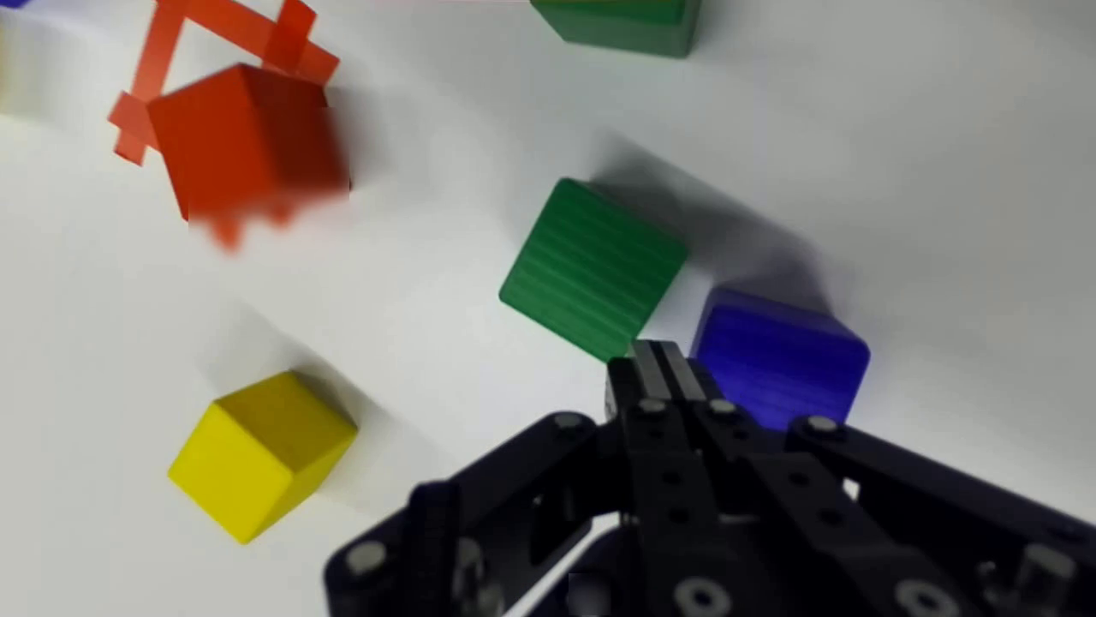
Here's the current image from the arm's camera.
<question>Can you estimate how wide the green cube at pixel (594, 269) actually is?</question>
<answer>50 mm</answer>
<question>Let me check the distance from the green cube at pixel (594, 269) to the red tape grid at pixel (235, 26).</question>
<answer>212 mm</answer>
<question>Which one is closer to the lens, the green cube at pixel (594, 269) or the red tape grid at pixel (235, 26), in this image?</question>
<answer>the green cube</answer>
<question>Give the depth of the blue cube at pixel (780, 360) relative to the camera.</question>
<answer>185 mm</answer>
